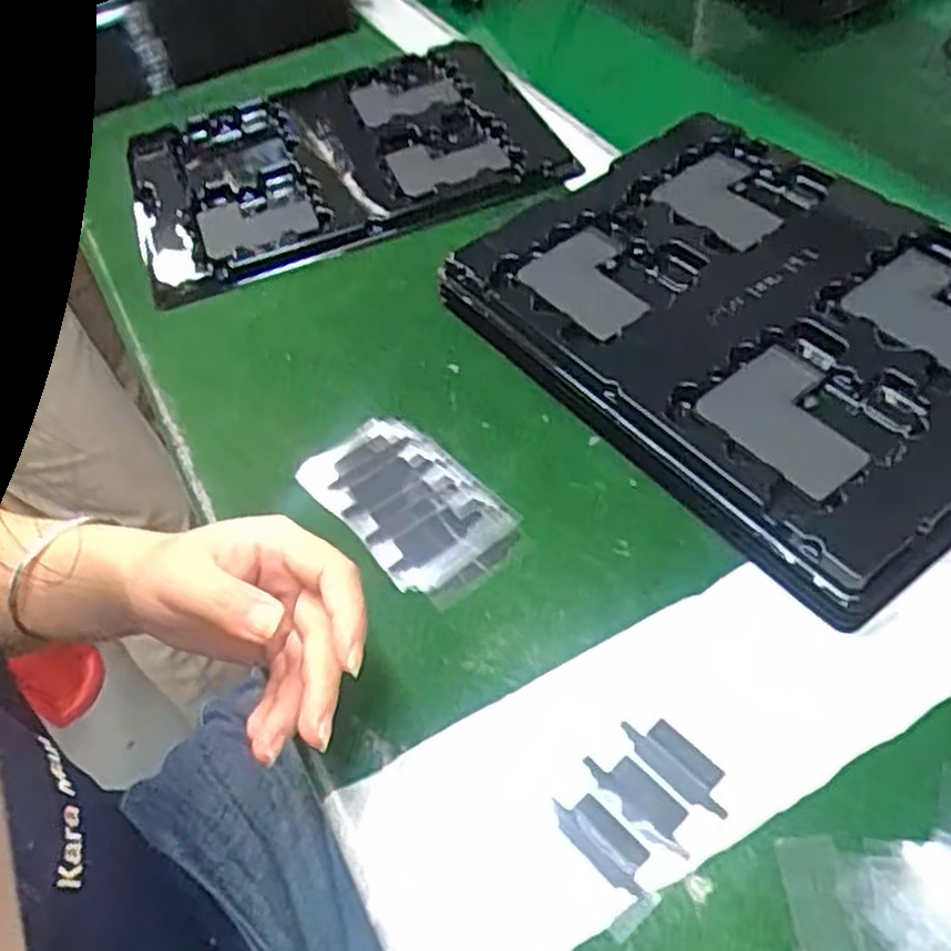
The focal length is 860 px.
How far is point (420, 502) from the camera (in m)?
0.43
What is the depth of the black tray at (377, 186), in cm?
62.1
